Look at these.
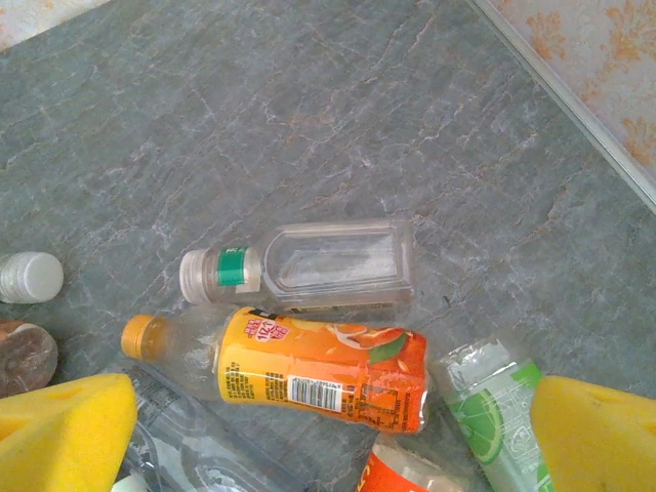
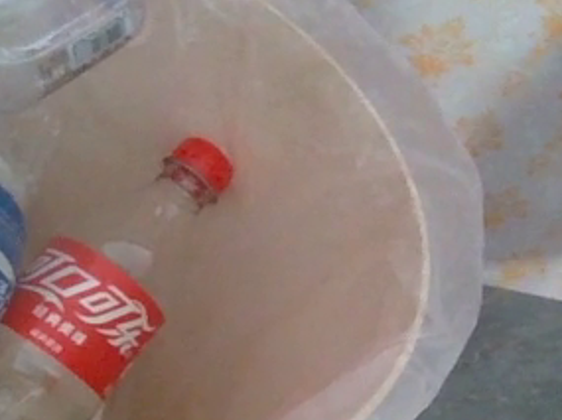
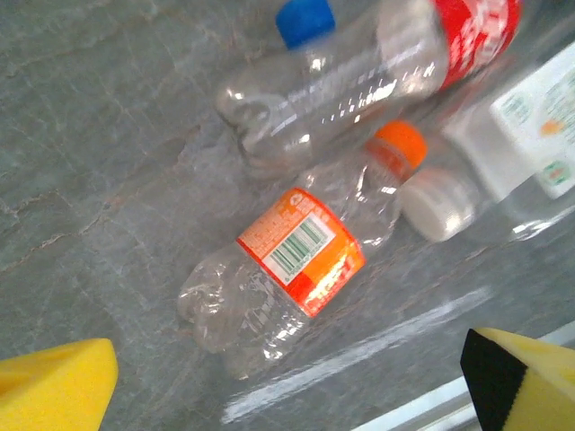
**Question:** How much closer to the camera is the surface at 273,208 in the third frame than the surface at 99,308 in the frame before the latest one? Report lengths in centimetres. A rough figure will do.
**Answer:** 14 cm.

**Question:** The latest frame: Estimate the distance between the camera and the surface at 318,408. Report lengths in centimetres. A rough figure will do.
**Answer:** Around 21 cm.

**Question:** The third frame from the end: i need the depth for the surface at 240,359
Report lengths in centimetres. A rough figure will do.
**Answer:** Around 24 cm.

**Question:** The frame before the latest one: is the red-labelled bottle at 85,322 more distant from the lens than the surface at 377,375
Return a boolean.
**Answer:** True

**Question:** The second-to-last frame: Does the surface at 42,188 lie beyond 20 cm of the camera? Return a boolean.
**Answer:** True

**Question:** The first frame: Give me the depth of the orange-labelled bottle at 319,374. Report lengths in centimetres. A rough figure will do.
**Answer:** Around 23 cm.

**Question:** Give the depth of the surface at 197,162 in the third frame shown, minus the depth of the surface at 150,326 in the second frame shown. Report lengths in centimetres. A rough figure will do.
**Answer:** -12 cm.

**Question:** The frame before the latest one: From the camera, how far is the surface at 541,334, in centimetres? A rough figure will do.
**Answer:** Around 75 cm.

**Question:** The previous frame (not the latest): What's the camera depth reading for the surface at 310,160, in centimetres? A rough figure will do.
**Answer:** Around 35 cm.

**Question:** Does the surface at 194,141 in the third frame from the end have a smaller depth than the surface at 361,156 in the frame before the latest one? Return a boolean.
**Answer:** False

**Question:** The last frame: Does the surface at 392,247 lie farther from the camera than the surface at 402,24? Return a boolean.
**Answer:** True

